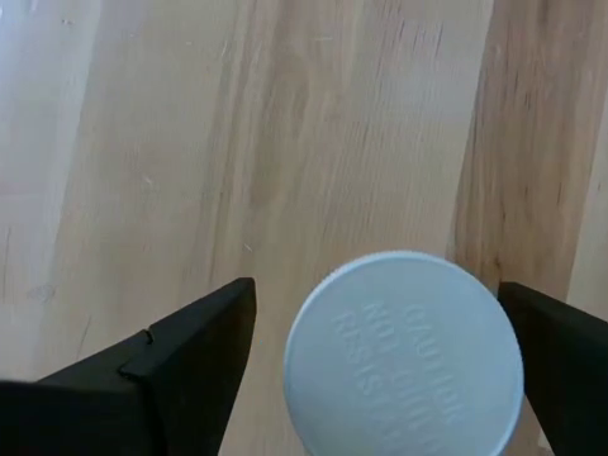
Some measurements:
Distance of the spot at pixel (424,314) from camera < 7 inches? yes
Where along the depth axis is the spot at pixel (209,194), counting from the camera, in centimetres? Estimated at 14.7 centimetres.
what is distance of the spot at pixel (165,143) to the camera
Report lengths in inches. 5.9 inches from the camera.
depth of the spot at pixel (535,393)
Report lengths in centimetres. Roughly 8.5 centimetres.
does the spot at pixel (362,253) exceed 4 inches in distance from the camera yes
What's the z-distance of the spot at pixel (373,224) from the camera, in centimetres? That's 14.0 centimetres.
